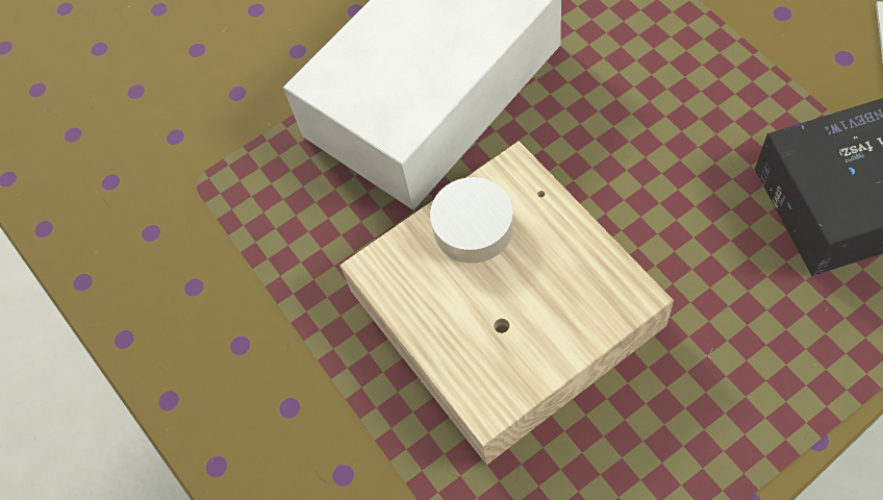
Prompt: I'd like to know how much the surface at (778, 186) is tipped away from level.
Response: 90 degrees

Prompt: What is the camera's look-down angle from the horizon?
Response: 63 degrees

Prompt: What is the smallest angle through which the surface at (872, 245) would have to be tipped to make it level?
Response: 90 degrees

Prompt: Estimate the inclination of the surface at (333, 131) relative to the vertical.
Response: 0 degrees

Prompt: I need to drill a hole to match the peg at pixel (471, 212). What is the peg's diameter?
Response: 4.8 cm

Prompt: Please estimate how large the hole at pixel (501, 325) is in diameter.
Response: 0.9 cm

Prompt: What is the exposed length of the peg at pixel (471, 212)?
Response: 1.7 cm

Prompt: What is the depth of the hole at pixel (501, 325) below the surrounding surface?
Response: 1.1 cm

